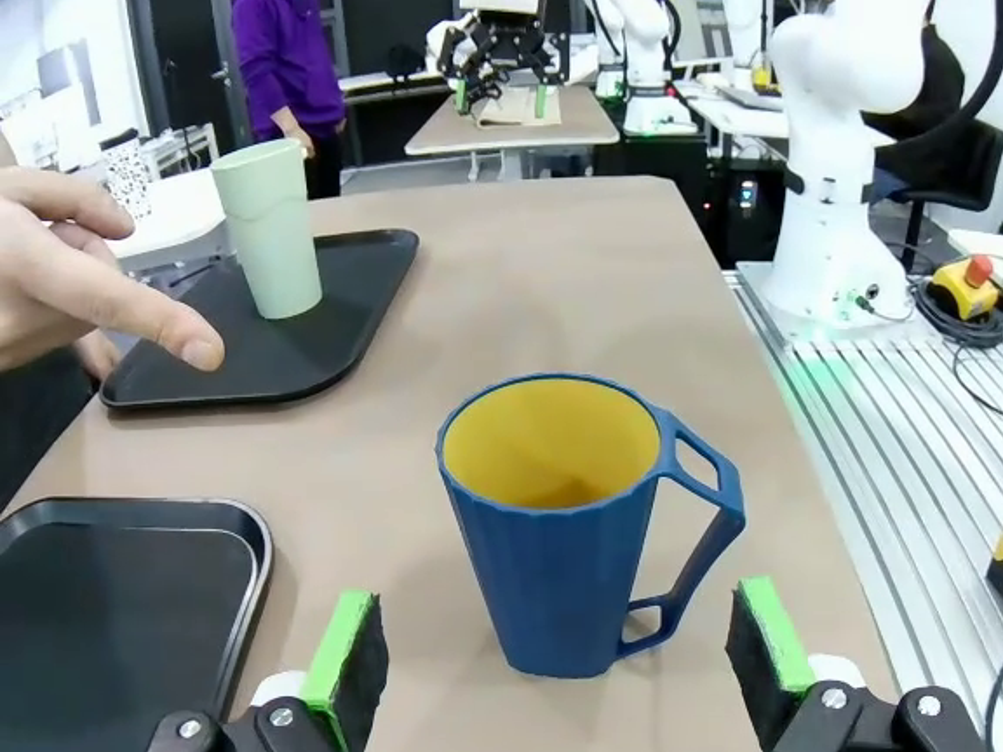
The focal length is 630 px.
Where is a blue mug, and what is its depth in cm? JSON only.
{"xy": [575, 523], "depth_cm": 18.6}
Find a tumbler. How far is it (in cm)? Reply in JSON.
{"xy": [270, 230], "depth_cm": 50.5}
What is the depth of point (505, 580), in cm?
21.3
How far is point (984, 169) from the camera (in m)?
1.88
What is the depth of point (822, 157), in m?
0.67
